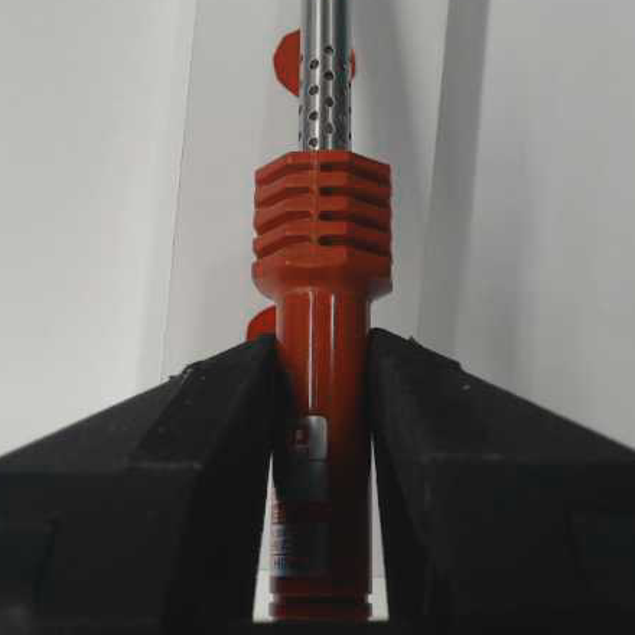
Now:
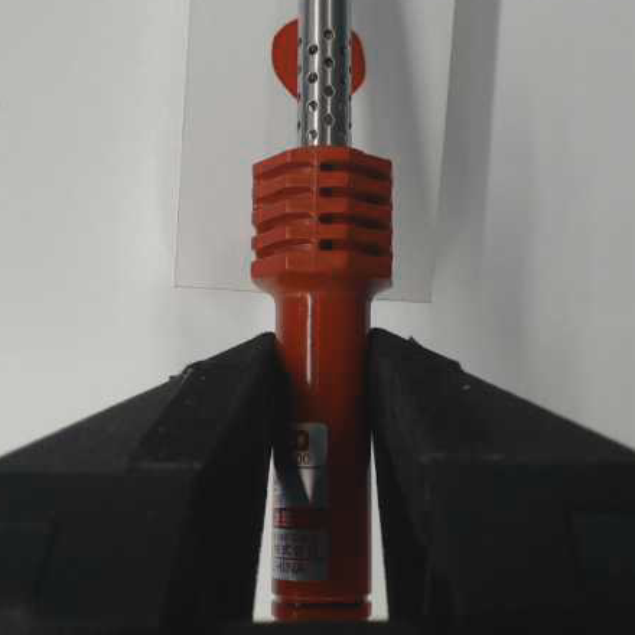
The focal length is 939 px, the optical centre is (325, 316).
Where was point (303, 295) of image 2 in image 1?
moved
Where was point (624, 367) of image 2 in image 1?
hidden
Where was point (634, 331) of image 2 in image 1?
hidden
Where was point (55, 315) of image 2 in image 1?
hidden
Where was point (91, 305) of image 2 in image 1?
hidden
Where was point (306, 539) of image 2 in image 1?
moved
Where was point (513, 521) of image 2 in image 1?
on the gripper
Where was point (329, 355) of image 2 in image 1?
moved
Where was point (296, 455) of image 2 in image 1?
moved
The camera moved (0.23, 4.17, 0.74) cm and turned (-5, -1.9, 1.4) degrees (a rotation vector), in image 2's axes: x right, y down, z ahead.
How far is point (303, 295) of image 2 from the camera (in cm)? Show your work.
Same point in image 1: it moved, so can't triangulate
Depth ~ 15.3 cm
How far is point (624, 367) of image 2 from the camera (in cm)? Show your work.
Same point in image 1: hidden, so can't triangulate
Depth ~ 23.2 cm
